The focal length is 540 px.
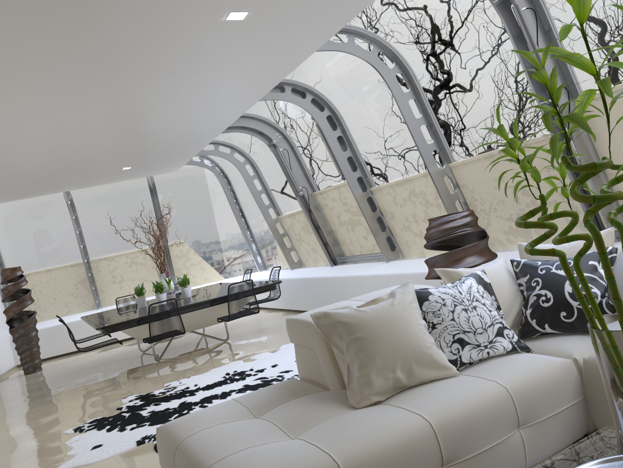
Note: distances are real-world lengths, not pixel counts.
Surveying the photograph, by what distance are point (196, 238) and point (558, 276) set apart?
9.05 m

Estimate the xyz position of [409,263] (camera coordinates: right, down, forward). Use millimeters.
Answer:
(1214, 365, 6666)

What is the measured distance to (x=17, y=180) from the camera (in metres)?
7.49

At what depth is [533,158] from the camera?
63.1 inches

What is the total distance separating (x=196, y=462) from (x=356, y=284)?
206 inches

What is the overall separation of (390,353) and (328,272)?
18.6ft

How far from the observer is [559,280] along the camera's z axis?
9.96 ft

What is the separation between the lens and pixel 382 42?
5484 millimetres

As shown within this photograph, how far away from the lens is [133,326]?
6675 mm

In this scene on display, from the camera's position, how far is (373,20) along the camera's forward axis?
5.20 meters

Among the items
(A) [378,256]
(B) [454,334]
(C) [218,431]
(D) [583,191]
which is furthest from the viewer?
(A) [378,256]

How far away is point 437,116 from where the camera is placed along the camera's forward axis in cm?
564

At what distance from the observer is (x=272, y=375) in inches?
215

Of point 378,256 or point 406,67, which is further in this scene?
point 378,256

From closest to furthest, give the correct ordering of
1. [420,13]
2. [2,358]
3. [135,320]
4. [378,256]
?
[420,13]
[135,320]
[378,256]
[2,358]

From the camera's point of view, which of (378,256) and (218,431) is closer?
(218,431)

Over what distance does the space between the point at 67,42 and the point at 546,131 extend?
3.85 meters

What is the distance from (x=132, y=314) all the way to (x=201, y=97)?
11.1 ft

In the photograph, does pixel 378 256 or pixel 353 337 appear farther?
pixel 378 256

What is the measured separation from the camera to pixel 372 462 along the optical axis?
6.93 feet

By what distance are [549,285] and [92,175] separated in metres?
7.21

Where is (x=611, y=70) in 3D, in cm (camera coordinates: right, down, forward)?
(224, -122, 402)

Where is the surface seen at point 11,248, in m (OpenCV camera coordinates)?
(-5.74, 0.29, 10.34)
